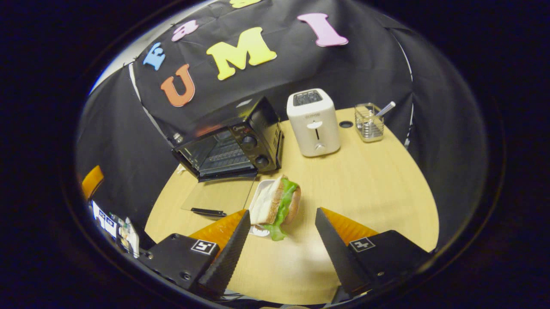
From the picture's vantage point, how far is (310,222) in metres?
0.248

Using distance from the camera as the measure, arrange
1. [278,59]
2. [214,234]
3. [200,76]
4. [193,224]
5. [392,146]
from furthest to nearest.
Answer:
[200,76] → [278,59] → [193,224] → [392,146] → [214,234]

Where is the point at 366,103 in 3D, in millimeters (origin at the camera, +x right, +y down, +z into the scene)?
(441, -304, 518)

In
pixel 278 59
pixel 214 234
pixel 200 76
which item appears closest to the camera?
pixel 214 234

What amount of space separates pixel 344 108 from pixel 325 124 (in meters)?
0.377

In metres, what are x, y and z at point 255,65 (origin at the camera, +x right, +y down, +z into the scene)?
(-0.106, -0.514, 0.518)

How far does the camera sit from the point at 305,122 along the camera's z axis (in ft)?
1.043

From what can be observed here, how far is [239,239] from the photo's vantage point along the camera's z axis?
0.095 m

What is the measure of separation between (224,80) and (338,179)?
2.437ft

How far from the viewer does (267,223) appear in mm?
184

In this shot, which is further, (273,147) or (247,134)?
(273,147)

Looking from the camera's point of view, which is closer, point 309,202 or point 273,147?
point 309,202

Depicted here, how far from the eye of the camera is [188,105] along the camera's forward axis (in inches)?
27.91

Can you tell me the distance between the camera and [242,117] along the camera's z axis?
306 millimetres

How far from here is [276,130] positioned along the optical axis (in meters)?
0.464

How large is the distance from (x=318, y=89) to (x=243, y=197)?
17.72 inches

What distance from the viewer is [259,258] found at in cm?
21.4

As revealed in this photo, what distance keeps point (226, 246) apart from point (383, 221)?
10.80 inches

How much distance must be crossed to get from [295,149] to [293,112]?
6.65 inches

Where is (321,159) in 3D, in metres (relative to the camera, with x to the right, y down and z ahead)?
(0.128, 0.006, 0.378)

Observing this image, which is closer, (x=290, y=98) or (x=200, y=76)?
(x=290, y=98)

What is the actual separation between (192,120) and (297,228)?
3.073 ft

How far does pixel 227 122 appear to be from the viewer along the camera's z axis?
1.054 feet
